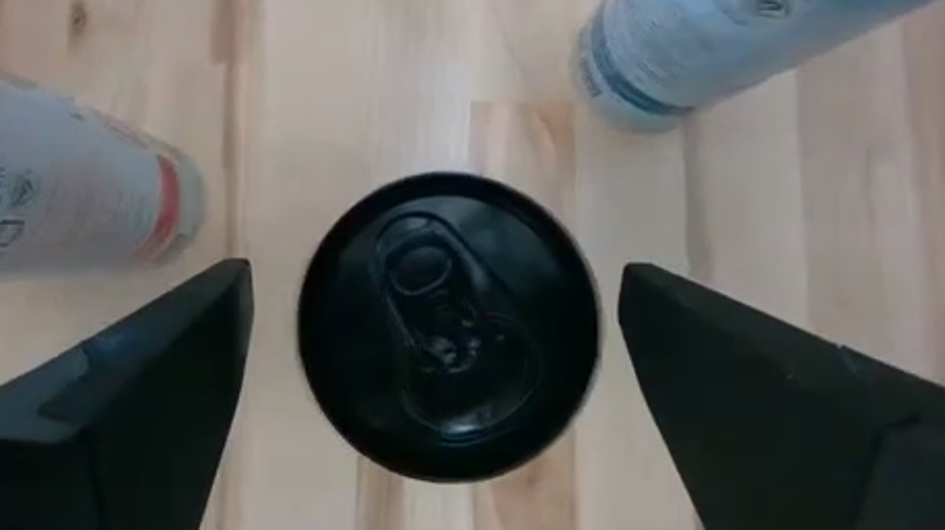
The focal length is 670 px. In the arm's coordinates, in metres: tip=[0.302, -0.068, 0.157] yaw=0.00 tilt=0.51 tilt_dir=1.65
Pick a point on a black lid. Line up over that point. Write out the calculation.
Black lid: pixel (448, 324)
Spot straight below the gripper: (438, 289)
Error right in the picture ~ 0.002 m
Error up in the picture ~ -0.006 m
Picture right, in the arm's axes = (cos(yaw), sin(yaw)) = (cos(0.00), sin(0.00)) = (1.000, 0.000)
Picture up, in the arm's axes = (-sin(yaw), cos(yaw)) = (0.000, 1.000)
Move = error right * picture right + error up * picture up = 0.002 * (1.000, 0.000) + (-0.006) * (0.000, 1.000) = (0.002, -0.006) m
Target = tip + move = (0.302, -0.068) + (0.002, -0.006) = (0.304, -0.074) m
Distance to move = sqrt(0.002**2 + (-0.006)**2) = 0.006 m
Already lined up (within 0.02 m)? 0.006 < 0.02, so yes
